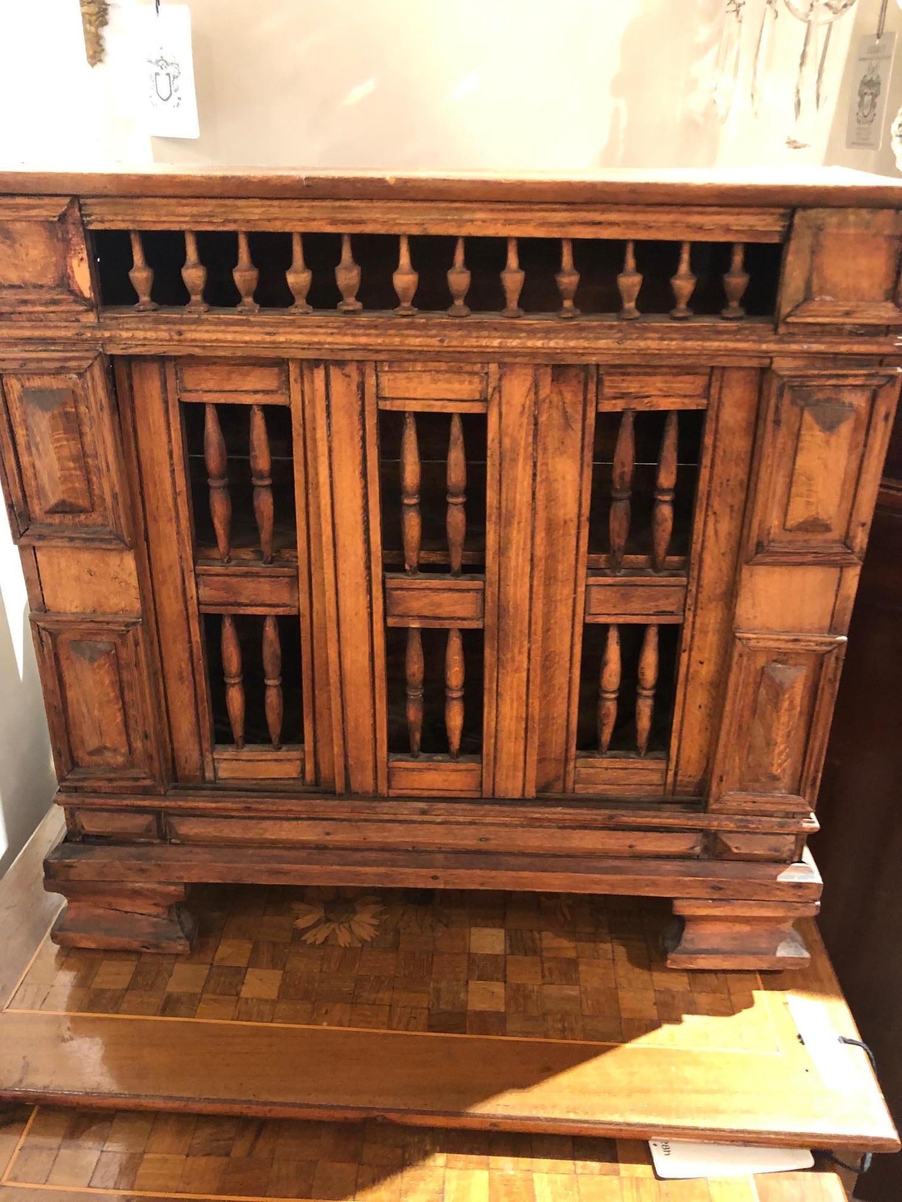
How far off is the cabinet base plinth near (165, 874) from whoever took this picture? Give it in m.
1.4 m
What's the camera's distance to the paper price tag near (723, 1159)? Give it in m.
1.3 m
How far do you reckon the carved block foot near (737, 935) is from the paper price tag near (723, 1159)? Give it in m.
0.2 m
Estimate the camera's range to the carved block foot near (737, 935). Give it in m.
1.4 m
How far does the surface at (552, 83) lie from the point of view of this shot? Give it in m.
1.5 m
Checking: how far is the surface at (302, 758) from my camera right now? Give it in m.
1.3 m
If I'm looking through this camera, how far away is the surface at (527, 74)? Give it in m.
1.5 m
